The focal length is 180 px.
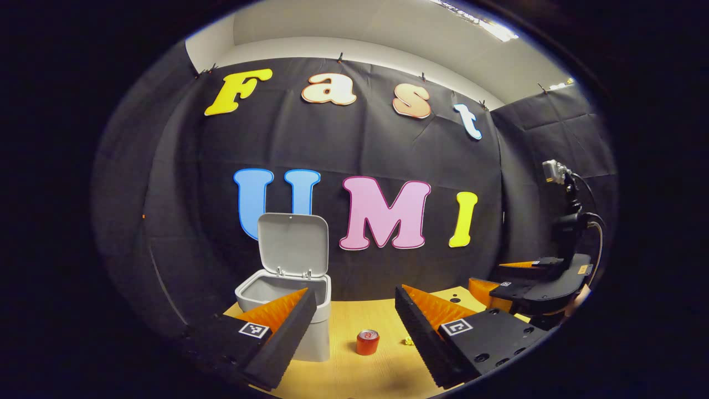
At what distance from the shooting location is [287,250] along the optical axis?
446 millimetres

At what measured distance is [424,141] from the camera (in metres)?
0.668

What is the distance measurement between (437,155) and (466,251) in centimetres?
56.1

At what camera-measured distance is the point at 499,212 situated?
2.507 ft

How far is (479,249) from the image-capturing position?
0.769 metres

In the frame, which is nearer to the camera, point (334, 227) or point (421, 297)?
point (421, 297)

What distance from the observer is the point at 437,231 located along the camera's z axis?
71.5 centimetres

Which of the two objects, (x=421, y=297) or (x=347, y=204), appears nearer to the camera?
(x=421, y=297)

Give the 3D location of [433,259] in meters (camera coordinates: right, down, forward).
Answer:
(0.368, 0.283, 0.732)

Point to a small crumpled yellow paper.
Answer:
[408,341]

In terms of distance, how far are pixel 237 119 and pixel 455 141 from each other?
0.981 meters

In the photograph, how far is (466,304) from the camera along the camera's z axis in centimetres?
59.1

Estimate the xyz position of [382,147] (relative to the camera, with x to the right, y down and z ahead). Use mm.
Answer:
(107, -256, 647)

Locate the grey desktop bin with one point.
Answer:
[318, 339]

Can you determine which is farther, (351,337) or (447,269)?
(447,269)

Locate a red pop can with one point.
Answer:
(367,342)

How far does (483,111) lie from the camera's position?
71.4 cm

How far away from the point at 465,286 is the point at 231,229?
4.080 feet

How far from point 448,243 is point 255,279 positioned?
786 millimetres

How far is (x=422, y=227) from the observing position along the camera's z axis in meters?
0.700
